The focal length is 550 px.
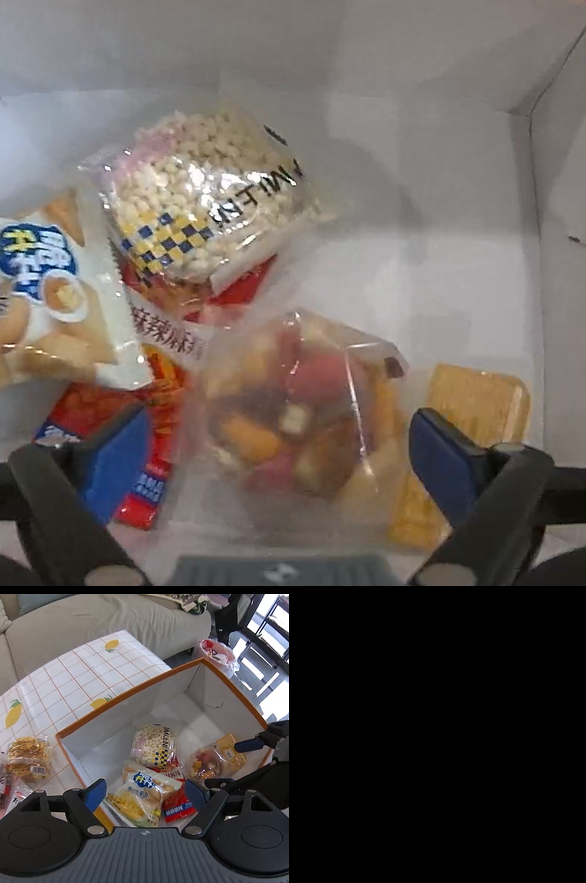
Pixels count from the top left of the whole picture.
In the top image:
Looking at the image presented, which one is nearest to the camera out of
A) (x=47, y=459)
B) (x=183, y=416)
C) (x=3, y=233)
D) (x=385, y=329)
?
(x=47, y=459)

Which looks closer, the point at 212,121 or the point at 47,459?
the point at 47,459

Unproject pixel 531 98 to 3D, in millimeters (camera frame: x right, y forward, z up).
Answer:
(117, 249, 94)

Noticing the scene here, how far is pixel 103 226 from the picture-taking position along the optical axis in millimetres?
224

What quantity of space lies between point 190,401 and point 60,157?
0.458ft

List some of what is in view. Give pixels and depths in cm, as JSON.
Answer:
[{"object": "yellow cracker packet", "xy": [479, 401], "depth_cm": 19.1}]

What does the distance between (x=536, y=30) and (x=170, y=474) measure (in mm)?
241

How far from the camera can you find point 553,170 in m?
0.237

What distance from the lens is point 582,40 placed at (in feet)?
0.647

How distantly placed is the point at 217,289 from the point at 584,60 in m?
0.182

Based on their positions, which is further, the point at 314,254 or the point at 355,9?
the point at 314,254

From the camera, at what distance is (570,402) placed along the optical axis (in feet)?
0.695

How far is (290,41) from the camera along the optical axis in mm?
225

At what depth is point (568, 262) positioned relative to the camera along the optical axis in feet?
0.722

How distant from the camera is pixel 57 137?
0.263 metres

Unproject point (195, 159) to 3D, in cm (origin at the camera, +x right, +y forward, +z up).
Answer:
(-4.0, 23.1, 5.6)

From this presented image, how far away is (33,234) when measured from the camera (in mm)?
205

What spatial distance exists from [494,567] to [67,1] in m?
0.235
